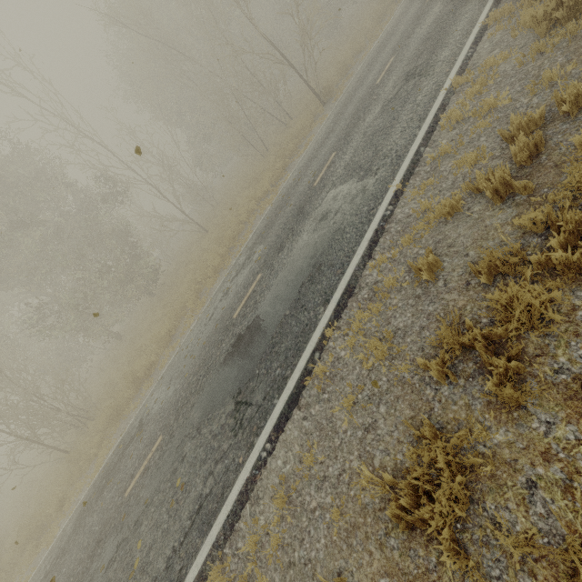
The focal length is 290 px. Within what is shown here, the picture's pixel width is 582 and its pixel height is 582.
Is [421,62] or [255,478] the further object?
[421,62]

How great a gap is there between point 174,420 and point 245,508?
376cm

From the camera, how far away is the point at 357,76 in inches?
546

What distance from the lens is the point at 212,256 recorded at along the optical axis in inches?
533

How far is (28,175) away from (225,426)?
2076cm

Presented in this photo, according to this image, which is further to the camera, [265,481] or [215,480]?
[215,480]

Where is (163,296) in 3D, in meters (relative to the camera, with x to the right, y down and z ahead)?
(-8.93, 0.35, 20.33)

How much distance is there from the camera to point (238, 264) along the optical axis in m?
11.1

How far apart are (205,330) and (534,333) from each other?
852cm

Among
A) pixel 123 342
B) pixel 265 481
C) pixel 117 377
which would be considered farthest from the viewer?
pixel 123 342

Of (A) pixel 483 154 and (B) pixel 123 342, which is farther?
(B) pixel 123 342

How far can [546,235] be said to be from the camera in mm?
3422

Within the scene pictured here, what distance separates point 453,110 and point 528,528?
7.02 metres

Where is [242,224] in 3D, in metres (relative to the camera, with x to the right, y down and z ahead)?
(-2.54, -3.49, 15.20)

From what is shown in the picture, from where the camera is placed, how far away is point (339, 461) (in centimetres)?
375

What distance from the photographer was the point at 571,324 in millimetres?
2795

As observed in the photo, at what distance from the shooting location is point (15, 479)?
859 inches

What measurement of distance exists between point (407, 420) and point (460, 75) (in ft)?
25.9

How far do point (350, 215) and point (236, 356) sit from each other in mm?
4236

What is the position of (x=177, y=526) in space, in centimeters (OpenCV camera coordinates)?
(-197, 410, 505)

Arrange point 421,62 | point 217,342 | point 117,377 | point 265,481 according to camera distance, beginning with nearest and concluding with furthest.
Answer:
point 265,481
point 217,342
point 421,62
point 117,377

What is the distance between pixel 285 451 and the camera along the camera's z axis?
4473 mm

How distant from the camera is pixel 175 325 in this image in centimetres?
1341
